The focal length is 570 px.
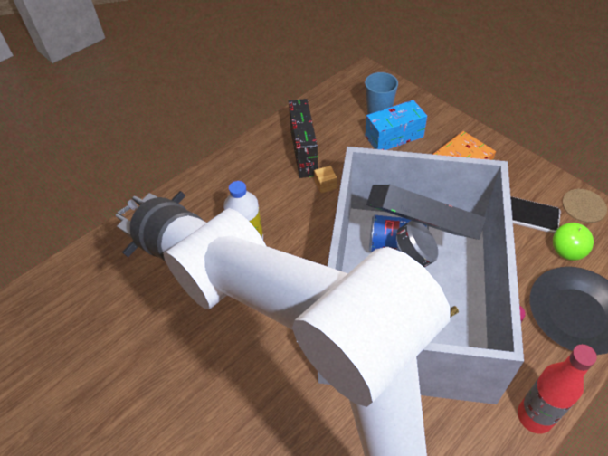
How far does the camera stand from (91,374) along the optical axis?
3.265ft

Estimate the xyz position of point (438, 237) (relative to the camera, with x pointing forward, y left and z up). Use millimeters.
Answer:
(1135, -274, -19)

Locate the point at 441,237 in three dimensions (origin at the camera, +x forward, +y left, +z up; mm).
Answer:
(1135, -279, -19)

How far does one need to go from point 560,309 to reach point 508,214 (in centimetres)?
22.5

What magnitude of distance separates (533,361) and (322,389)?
1.220 ft

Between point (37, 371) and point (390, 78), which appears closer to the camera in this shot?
point (37, 371)

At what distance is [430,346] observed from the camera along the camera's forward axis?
0.81 m

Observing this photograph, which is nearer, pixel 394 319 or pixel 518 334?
pixel 394 319

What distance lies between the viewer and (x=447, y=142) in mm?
1305

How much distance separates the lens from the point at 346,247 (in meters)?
1.13

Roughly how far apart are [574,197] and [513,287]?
1.433ft

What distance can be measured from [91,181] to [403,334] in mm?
2382

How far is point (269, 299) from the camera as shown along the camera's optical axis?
0.47m

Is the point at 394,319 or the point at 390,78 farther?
the point at 390,78

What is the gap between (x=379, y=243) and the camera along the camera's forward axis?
1.07m

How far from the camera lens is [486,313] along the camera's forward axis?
1.02 meters

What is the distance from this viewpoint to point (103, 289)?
43.29 inches
